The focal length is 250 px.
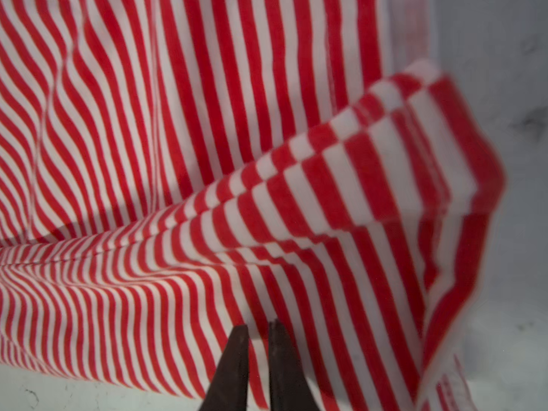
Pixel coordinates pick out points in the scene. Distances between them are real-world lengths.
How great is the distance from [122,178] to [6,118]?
0.084m

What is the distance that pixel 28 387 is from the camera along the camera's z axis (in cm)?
19.9

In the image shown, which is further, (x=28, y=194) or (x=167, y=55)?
(x=28, y=194)

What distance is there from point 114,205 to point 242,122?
0.078 m

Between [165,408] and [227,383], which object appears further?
[165,408]

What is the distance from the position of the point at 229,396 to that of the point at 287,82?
3.41 inches

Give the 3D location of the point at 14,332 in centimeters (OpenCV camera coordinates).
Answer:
(-17.8, 8.1, 16.4)

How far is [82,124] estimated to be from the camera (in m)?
0.113

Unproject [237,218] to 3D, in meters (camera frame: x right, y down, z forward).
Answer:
(-0.012, 0.004, 0.084)

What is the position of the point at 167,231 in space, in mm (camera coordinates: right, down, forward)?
(-43, 10, 99)

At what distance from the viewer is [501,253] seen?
87 mm

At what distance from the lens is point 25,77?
0.118 metres

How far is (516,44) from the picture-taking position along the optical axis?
0.239 ft

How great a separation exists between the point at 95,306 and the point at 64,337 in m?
0.040

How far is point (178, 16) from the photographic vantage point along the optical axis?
3.28 inches

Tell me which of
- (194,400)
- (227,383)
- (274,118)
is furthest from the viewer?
(194,400)

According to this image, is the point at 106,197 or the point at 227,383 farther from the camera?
the point at 106,197

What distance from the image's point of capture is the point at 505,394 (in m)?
0.098

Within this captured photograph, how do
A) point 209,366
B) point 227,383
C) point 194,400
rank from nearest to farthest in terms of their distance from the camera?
point 227,383 < point 209,366 < point 194,400

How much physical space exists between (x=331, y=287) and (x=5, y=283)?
0.200 metres

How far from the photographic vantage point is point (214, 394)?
65mm

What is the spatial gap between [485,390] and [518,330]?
2.5 cm

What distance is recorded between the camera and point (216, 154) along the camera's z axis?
9.9 cm
